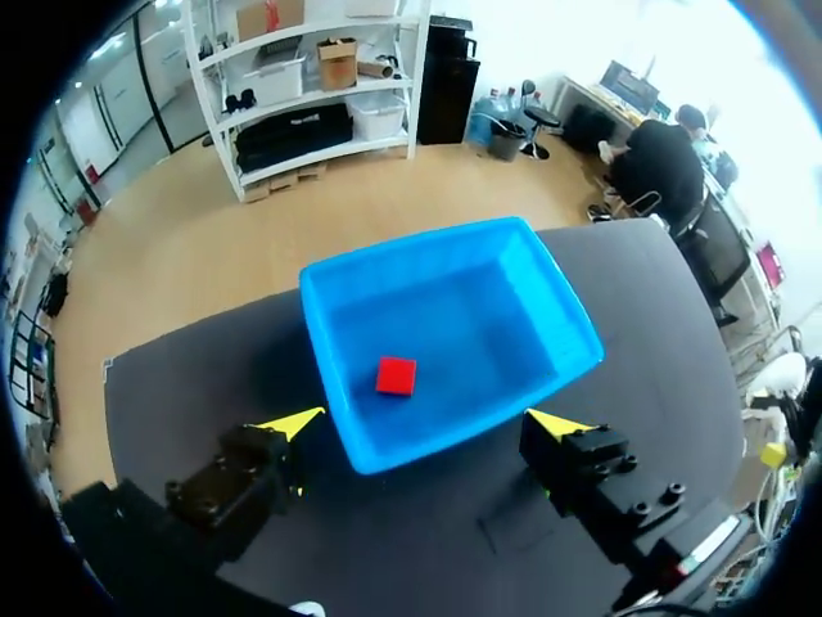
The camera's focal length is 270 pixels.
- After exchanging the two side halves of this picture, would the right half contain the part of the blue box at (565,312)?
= no
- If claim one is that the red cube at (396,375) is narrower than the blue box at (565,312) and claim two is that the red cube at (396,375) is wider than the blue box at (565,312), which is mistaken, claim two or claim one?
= claim two
